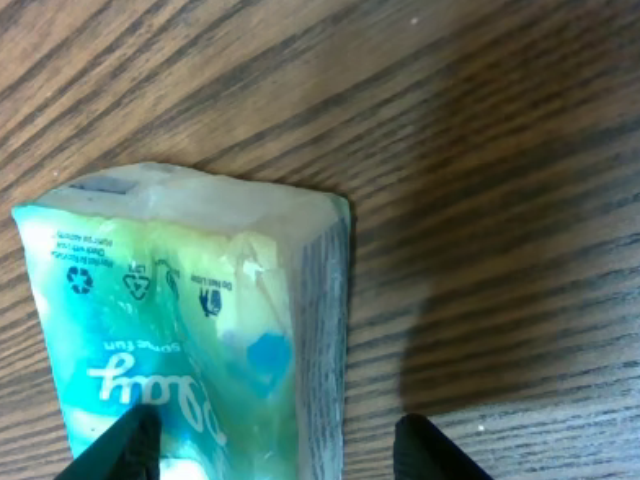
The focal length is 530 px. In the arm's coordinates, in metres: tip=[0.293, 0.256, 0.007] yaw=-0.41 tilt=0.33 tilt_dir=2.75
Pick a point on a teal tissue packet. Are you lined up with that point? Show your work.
Teal tissue packet: pixel (188, 346)
Going straight down, the gripper lands at: (289, 440)
Gap right in the image ≈ -0.015 m
Gap up in the image ≈ 0.021 m
Image right, in the arm's axes = (cos(yaw), sin(yaw)) = (cos(-0.41), sin(-0.41)) = (0.917, -0.399)
Image up, in the arm's axes = (-sin(yaw), cos(yaw)) = (0.399, 0.917)
Move = gap right × image right + gap up × image up = -0.015 × (0.917, -0.399) + 0.021 × (0.399, 0.917) = (-0.005, 0.025) m
Target = tip + move = (0.293, 0.256) + (-0.005, 0.025) = (0.288, 0.281) m
Distance to move = √((-0.005)² + 0.025²) = 0.025 m
Lined up (within 0.02 m)? 0.025 ≥ 0.02, so no
